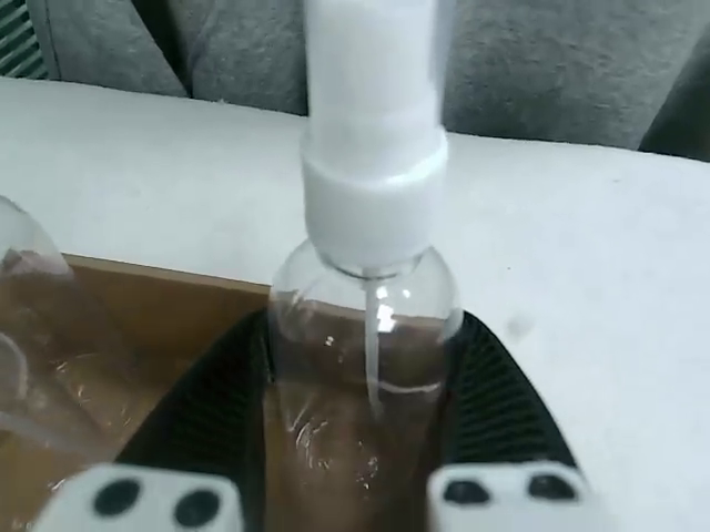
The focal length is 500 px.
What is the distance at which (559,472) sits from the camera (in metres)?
0.08

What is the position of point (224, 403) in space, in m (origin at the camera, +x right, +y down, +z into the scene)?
(-0.027, 0.026, 0.096)

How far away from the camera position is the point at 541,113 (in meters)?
0.30

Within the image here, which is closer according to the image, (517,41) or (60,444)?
(60,444)

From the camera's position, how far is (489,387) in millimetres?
103

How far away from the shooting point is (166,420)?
8.9cm

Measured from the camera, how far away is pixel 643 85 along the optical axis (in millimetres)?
275

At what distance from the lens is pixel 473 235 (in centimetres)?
23.7

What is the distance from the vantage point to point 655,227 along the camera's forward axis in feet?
0.79

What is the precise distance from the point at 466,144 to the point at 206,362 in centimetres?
21.3

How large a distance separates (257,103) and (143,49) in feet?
0.28

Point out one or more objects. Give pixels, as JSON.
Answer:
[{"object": "held bottle", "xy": [364, 300]}]

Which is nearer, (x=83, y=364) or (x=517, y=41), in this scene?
(x=83, y=364)

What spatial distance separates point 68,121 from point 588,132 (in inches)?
11.88

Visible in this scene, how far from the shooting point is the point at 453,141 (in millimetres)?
281

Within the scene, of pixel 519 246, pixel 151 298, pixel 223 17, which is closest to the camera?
pixel 151 298

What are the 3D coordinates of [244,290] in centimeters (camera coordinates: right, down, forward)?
(-3.7, 0.7, 15.3)

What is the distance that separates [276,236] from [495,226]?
105mm
